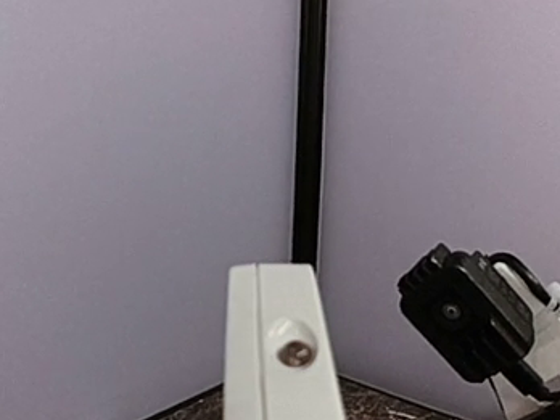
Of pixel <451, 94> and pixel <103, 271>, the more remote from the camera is pixel <451, 94>.
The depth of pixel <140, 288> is 66.4 centimetres.
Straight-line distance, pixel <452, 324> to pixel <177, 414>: 55.7 centimetres.
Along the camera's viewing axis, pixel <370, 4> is 77.7 centimetres out.
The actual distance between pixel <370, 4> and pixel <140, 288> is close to 51.9 centimetres.
